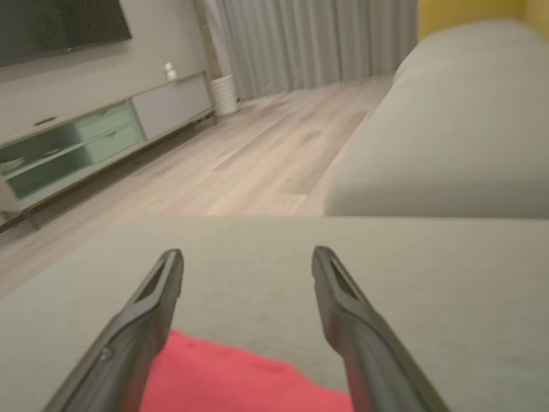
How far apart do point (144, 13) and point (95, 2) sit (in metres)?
0.589

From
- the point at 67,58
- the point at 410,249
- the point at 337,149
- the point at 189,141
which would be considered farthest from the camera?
the point at 189,141

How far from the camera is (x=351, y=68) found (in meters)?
3.580

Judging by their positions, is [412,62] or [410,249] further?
[412,62]

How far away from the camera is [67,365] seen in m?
0.263

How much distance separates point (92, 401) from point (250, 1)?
427.5 cm

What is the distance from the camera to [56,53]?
6.907 ft

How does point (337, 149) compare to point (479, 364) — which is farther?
point (337, 149)

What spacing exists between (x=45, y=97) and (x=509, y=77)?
8.344 feet

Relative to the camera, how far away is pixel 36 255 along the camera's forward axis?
57.02 inches

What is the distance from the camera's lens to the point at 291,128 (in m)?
2.375

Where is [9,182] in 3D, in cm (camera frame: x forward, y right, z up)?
(169.6, -151.9, 14.1)

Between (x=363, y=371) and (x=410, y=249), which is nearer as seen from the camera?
(x=363, y=371)

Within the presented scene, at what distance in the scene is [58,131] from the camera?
193.5 cm

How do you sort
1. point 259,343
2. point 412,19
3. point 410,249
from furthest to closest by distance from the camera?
1. point 412,19
2. point 410,249
3. point 259,343

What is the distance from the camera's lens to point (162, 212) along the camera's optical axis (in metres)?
1.524

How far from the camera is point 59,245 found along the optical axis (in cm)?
147.9

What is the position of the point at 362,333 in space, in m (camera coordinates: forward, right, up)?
(0.075, 0.021, -0.030)

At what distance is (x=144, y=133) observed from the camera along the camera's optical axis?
2.397 m

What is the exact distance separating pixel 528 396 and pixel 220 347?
0.188 m

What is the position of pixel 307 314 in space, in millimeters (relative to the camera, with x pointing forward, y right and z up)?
(257, 27, -88)

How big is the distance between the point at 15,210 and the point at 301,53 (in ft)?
10.382

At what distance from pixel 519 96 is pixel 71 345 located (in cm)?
86.5
